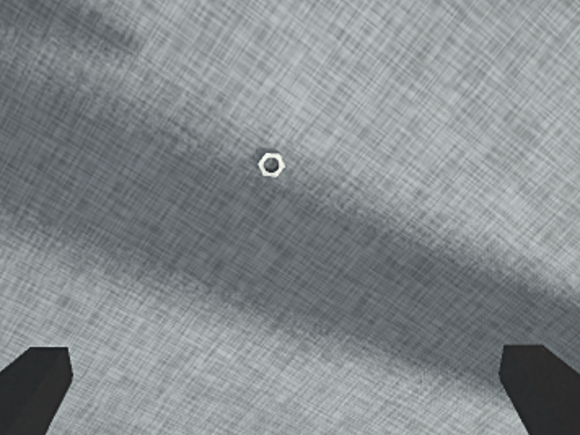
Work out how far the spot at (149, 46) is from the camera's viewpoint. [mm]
Roughly 268mm
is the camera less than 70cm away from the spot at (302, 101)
Yes
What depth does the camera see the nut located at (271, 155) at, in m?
Roughly 0.29m
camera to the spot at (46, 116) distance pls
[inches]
Roughly 11in
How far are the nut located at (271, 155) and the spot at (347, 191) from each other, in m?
Roughly 0.05m
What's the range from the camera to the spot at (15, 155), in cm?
Roughly 28cm
